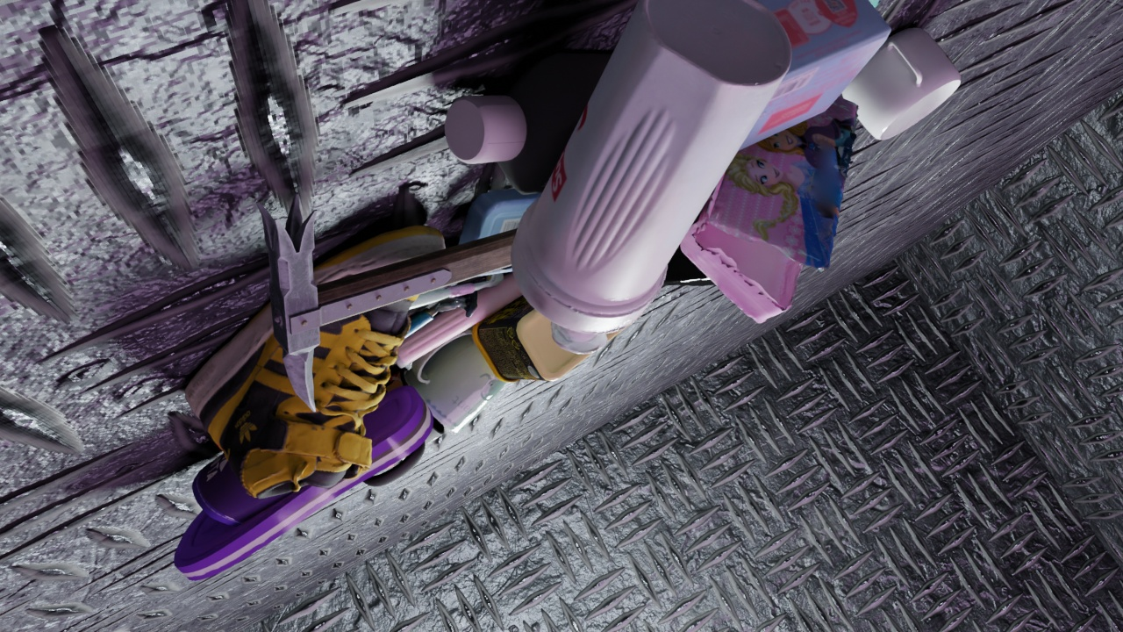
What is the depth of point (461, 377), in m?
0.781
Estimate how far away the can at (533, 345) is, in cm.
77.0
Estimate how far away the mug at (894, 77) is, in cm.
77.1
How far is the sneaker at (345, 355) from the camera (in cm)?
57.1
